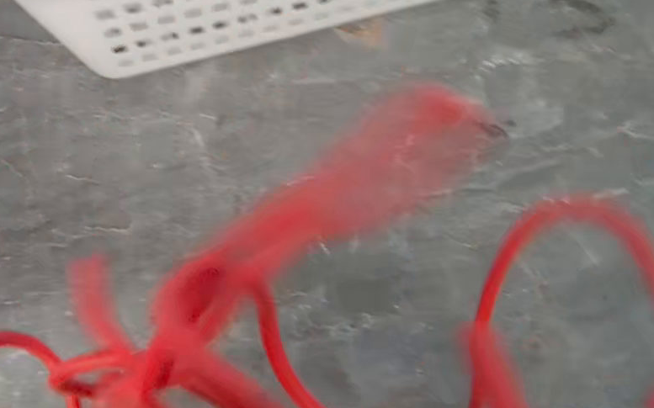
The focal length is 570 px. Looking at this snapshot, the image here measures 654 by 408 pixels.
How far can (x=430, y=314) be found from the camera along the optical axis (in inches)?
8.81

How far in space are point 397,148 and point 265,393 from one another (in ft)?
0.348

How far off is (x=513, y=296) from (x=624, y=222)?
49mm

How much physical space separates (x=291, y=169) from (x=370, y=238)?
0.132 ft

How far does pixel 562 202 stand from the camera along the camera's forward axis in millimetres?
246

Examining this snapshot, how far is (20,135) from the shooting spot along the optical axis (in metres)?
0.232

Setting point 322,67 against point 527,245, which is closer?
point 527,245

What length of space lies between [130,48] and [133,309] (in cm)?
9.8

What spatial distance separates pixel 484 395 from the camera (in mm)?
214

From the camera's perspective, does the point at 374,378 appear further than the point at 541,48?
No

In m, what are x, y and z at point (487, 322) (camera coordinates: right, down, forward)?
(0.051, 0.038, 0.224)

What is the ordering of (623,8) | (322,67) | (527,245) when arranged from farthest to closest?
(623,8) → (322,67) → (527,245)

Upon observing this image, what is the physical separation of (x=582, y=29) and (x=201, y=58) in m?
0.159

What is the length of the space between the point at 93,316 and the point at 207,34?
115mm

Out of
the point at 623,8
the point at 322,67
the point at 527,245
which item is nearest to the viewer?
the point at 527,245

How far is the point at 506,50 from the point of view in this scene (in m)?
0.272

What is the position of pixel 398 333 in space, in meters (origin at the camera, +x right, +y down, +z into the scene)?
(0.022, 0.043, 0.220)

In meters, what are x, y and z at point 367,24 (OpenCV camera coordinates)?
(0.015, -0.076, 0.272)

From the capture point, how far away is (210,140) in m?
0.241

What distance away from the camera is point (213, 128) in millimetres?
244

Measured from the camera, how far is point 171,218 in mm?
225

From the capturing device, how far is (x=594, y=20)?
0.281m

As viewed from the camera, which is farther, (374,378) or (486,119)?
(486,119)
